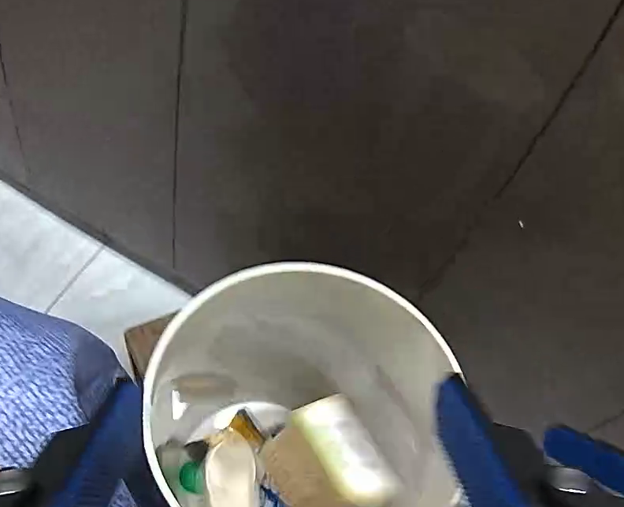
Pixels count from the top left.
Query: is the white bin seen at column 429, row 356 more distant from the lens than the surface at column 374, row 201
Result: No.
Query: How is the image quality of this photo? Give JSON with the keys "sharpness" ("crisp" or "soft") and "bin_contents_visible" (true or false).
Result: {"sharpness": "soft", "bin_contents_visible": true}
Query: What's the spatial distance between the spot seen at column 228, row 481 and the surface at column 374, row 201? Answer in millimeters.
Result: ~299 mm.
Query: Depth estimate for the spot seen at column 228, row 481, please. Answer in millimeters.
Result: ~325 mm.
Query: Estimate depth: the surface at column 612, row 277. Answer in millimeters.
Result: ~412 mm.
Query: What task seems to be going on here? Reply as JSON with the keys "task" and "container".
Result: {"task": "putting things into or taking things out of a bin", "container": "round whitish bin"}
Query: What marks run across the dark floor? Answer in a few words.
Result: Thin dark lines, like tile seams
